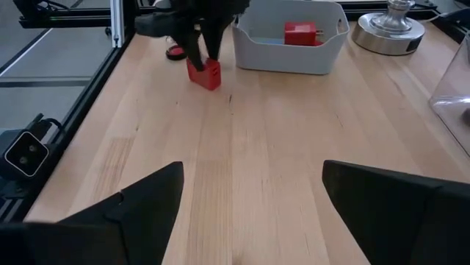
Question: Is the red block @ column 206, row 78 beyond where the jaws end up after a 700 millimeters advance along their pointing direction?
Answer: no

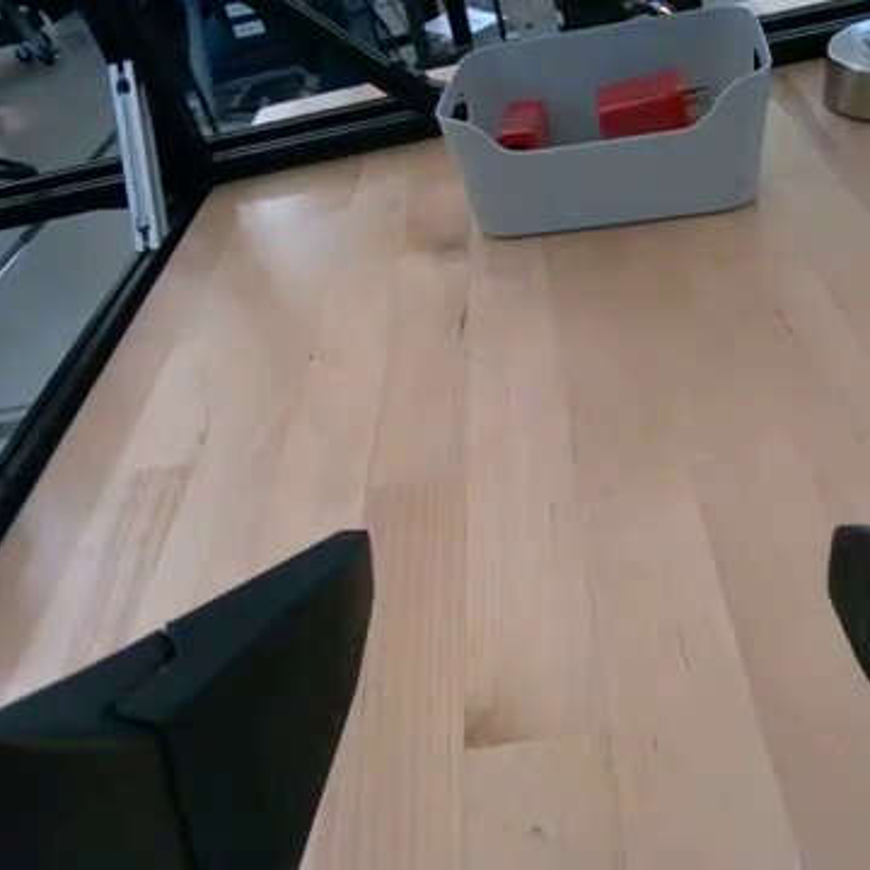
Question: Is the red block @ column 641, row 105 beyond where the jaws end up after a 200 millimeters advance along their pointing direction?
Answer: yes

